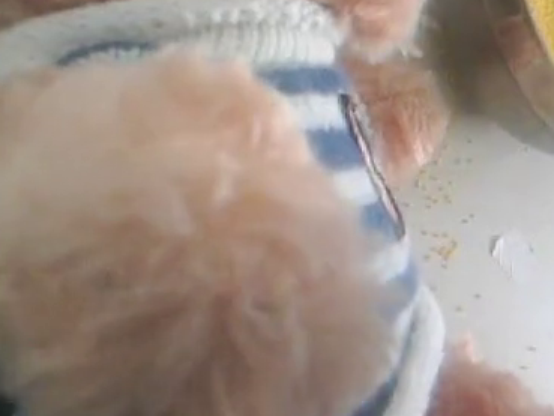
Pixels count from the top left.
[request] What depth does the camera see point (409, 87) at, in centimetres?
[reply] It's roughly 25.4 cm from the lens.
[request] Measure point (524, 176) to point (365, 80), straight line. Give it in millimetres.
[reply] Best guess: 125 mm.
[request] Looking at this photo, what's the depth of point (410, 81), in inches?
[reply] About 10.1 in from the camera.
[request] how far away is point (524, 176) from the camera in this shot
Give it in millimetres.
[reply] Roughly 336 mm.
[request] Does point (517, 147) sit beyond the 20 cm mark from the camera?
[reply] Yes
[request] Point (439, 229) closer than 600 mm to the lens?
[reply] Yes
